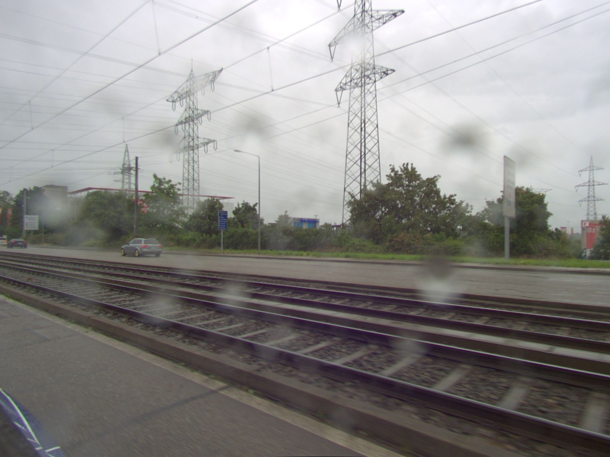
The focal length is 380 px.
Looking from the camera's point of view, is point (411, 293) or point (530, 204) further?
point (530, 204)

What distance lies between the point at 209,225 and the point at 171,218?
1087cm

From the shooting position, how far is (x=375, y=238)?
114 feet

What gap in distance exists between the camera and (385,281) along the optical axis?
13.2 m

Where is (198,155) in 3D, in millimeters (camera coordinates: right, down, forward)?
(-20433, -13662, 73999)

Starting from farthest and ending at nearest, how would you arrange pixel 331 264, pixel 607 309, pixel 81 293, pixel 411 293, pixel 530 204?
pixel 530 204 → pixel 331 264 → pixel 81 293 → pixel 411 293 → pixel 607 309

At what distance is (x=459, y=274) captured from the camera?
15709mm

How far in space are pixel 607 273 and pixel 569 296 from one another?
767cm

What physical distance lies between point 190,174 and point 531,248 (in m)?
61.0

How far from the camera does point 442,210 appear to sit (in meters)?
35.5

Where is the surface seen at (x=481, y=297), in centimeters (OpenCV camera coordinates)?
(396, 150, 837)

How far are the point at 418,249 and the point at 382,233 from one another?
5359mm

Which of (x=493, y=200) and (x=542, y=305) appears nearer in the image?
(x=542, y=305)

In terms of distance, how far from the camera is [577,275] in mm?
15007

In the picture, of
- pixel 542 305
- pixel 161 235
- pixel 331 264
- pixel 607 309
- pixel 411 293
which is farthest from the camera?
pixel 161 235

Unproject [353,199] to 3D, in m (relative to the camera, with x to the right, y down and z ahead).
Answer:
(4.75, -2.75, 36.96)

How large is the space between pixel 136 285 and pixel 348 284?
22.3ft

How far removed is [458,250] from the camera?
94.5 ft

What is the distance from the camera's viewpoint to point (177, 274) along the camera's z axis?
648 inches

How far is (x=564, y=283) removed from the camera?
40.4ft

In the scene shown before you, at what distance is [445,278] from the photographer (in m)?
14.3

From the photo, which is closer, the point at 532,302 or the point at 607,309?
the point at 607,309

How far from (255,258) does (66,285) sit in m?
15.3
